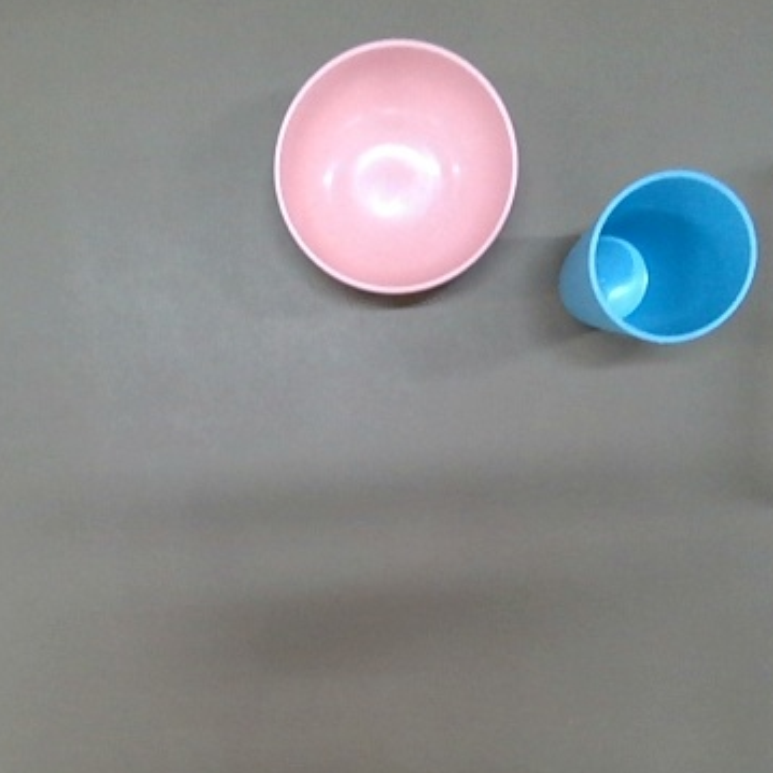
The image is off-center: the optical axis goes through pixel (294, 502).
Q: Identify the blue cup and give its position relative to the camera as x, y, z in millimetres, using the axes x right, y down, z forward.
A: 219, -139, 490
